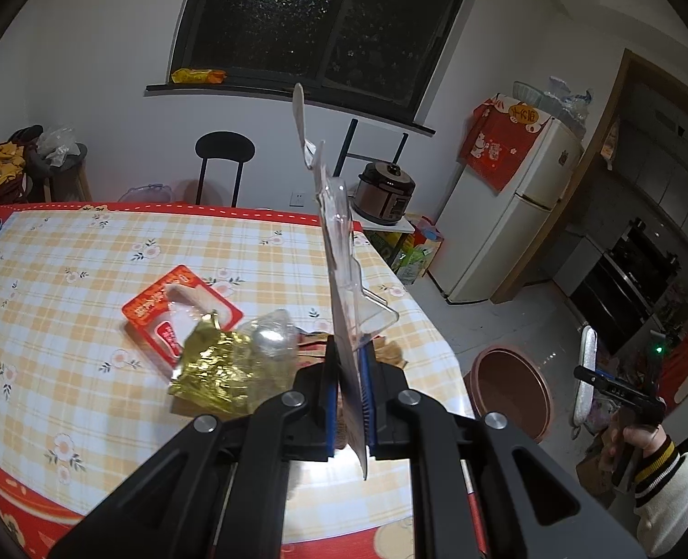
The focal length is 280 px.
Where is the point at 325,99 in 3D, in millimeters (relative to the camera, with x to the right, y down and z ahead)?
(-97, -899, 1196)

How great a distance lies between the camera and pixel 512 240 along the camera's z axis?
151.2 centimetres

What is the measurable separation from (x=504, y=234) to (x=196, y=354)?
5.360 feet

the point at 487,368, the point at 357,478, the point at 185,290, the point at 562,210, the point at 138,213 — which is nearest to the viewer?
the point at 357,478

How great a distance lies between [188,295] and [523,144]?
64.31 inches

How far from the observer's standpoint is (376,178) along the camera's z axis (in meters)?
1.265

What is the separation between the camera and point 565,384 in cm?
155.0

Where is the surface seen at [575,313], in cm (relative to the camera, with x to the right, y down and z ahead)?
(262.7, 39.6, 237.4)

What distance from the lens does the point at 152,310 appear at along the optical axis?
0.313m

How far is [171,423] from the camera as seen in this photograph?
0.259 meters

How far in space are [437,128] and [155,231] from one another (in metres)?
1.642

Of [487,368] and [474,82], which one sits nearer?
[487,368]

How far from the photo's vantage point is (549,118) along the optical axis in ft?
3.233

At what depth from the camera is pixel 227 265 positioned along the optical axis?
0.481 metres

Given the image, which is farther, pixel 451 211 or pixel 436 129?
pixel 451 211

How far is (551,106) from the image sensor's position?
97.9cm

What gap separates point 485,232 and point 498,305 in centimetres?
80.2

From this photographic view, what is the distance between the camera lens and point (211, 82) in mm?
902

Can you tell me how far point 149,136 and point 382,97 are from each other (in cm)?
128.7

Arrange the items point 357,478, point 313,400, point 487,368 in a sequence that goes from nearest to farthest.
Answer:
point 313,400 < point 357,478 < point 487,368

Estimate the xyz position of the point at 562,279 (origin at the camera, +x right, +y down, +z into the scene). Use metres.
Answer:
(2.533, 0.015, 2.536)

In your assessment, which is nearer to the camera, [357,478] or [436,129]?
[357,478]

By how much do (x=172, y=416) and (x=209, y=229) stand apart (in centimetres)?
39.0
